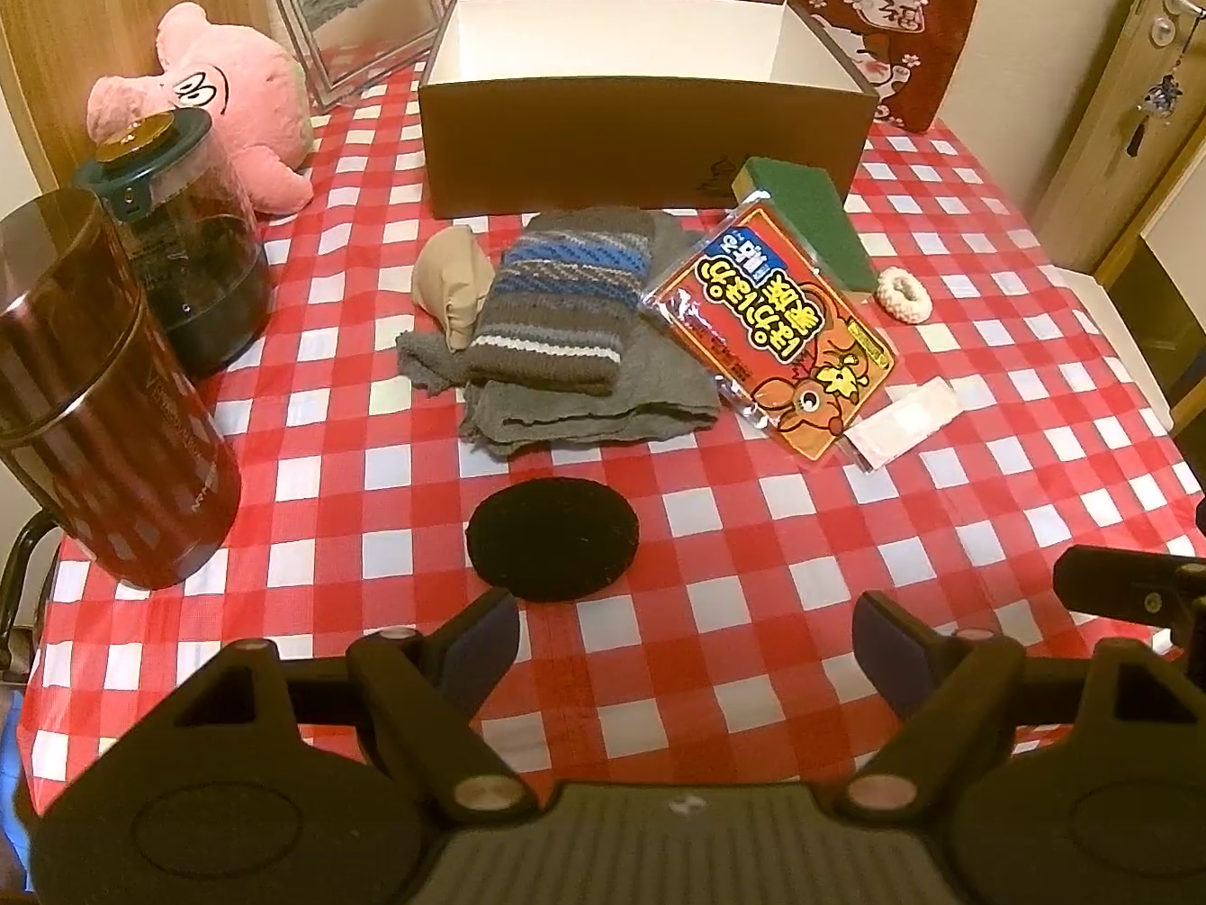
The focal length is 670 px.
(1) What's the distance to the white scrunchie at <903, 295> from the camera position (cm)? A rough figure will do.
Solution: 47 centimetres.
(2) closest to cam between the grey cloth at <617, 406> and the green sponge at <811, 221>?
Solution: The grey cloth.
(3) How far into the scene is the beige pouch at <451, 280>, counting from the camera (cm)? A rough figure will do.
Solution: 39 centimetres.
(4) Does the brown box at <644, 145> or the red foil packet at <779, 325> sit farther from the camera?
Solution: The brown box.
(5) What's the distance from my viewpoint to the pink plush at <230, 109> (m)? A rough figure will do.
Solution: 0.38 metres.
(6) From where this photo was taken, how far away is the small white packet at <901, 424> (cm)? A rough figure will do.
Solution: 40 centimetres.
